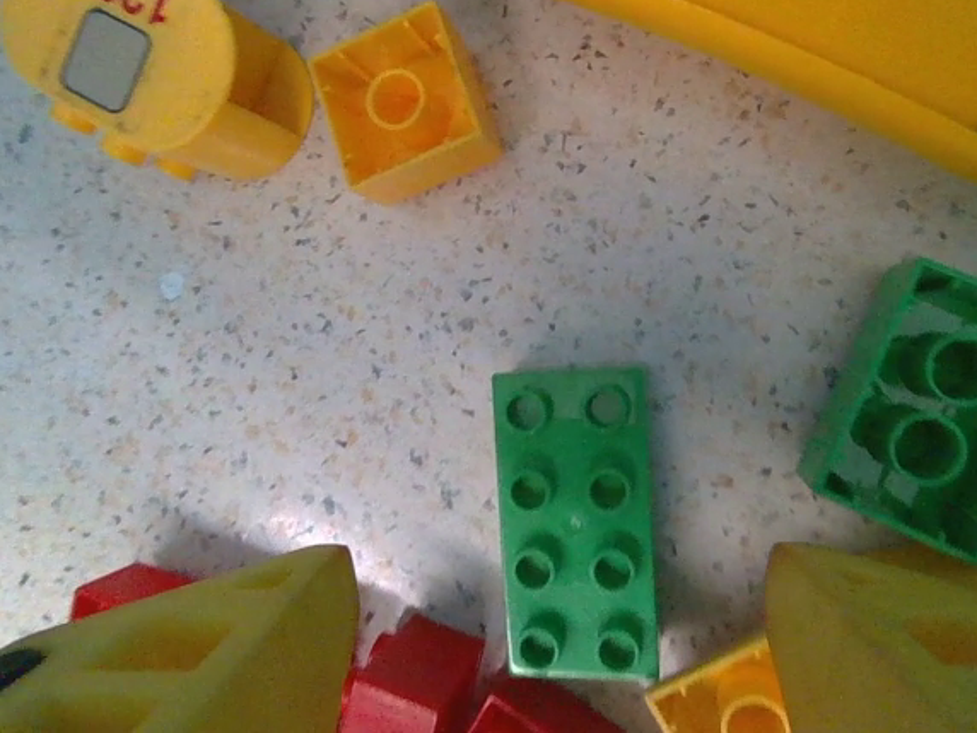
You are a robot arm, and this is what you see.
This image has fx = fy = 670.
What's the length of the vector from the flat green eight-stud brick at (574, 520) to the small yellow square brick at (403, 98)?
97 millimetres.
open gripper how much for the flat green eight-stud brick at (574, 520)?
31 millimetres.
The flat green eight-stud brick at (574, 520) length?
64 millimetres.
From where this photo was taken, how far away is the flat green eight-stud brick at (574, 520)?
136 millimetres.
